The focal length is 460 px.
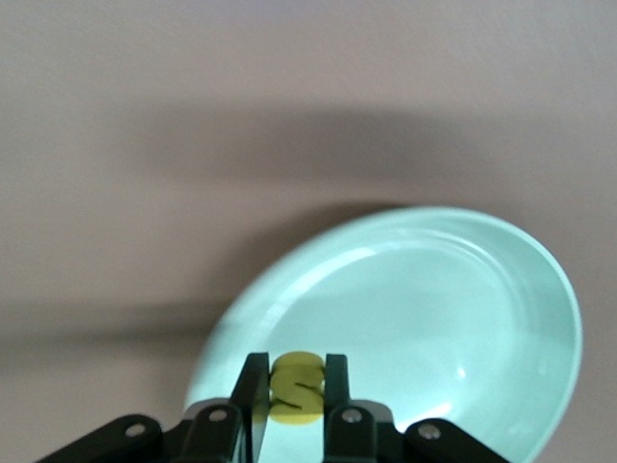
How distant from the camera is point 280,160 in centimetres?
19.4

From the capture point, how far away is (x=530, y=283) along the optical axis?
225 millimetres

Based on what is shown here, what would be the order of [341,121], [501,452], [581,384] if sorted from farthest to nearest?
[581,384] → [501,452] → [341,121]

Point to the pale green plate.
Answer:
(445, 297)

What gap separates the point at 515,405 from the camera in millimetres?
255

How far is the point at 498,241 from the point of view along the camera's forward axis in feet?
0.691

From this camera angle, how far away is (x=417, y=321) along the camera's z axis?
229 millimetres

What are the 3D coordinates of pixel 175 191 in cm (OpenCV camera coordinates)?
(-5.4, -1.6, 19.0)

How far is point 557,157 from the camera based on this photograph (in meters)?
0.224

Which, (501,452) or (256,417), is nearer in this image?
(256,417)

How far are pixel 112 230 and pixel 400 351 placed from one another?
0.148 metres

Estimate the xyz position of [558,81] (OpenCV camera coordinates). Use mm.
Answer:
(119, -71, 210)

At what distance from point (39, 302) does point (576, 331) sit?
0.816ft

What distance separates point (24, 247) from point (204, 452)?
0.126m

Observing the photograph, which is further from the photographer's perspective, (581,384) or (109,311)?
(581,384)

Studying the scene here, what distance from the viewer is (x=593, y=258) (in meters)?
0.251

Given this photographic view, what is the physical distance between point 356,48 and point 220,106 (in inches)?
2.38

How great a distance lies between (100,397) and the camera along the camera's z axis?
21.4cm
